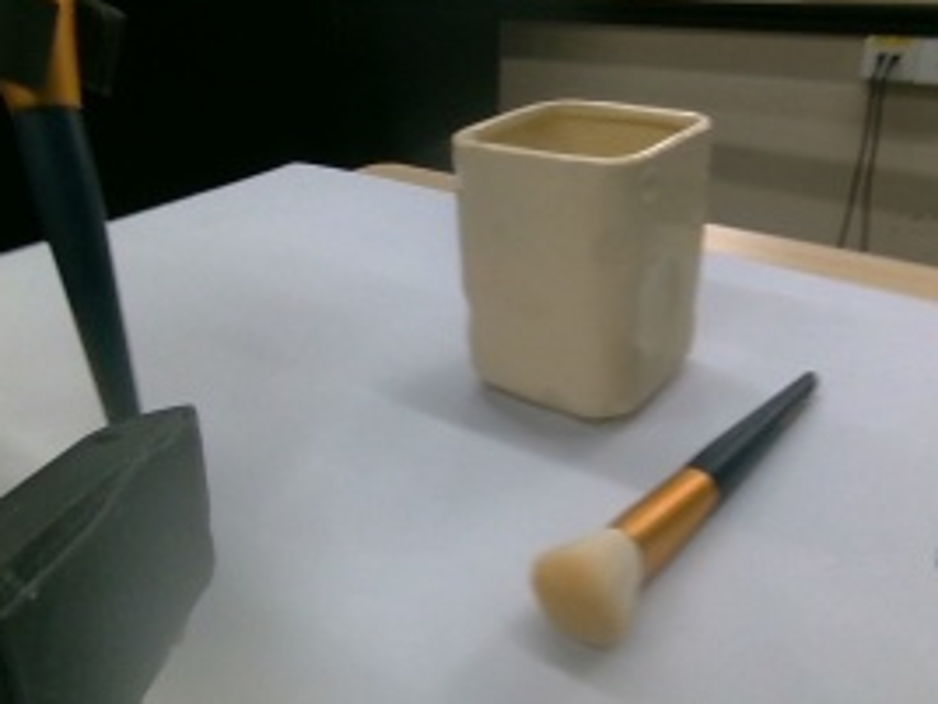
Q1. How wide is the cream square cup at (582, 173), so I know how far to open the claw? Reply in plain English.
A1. From the image, the width of the cream square cup at (582, 173) is estimated at 9.3 centimeters.

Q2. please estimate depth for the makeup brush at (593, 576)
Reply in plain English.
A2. The makeup brush at (593, 576) appears at a camera distance of 20.3 centimeters.

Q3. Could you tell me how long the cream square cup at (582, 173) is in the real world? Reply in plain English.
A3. The longest visible dimension of the cream square cup at (582, 173) is 13.5 centimeters.

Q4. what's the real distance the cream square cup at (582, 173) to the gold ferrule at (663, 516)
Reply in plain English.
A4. Measured in 3D, the distance from the cream square cup at (582, 173) to the gold ferrule at (663, 516) is 11.5 centimeters.

